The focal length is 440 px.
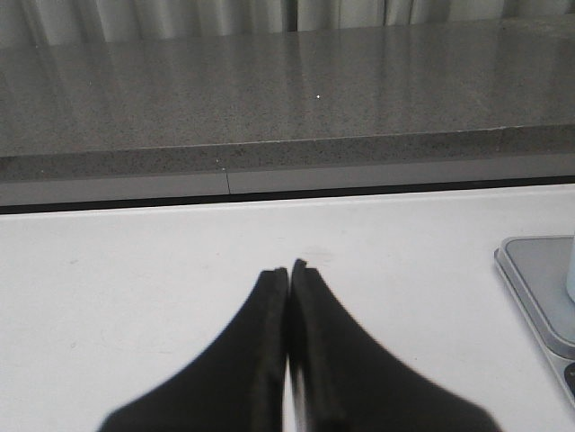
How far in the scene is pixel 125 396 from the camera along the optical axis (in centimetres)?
39.1

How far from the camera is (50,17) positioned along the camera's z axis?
3.547 ft

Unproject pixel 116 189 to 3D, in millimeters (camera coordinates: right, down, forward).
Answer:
(-247, -10, 636)

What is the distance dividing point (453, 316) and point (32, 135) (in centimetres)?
61.2

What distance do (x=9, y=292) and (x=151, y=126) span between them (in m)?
0.281

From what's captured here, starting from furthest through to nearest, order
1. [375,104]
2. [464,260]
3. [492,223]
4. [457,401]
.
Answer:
[375,104], [492,223], [464,260], [457,401]

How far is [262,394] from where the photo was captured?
6.6 centimetres

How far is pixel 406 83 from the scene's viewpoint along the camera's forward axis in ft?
2.435

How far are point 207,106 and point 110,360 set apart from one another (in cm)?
41.4

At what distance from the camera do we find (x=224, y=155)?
59.7 cm

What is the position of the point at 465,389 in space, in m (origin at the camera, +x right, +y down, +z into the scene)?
(0.151, 0.164, 0.377)

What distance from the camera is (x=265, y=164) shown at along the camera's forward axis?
1.987ft

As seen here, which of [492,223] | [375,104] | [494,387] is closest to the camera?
[494,387]

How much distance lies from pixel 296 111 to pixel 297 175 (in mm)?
110

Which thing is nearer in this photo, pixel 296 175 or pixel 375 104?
pixel 296 175

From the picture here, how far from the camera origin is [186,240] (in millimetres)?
572

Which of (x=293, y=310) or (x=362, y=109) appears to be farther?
(x=362, y=109)

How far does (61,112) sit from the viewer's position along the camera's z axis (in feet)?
2.369

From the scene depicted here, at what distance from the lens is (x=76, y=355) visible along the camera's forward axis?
0.430 meters

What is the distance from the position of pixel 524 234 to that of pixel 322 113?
31.2cm

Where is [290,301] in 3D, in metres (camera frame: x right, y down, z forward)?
(0.001, 0.028, 0.116)

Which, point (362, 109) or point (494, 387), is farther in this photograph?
point (362, 109)

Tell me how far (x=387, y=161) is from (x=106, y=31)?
849mm
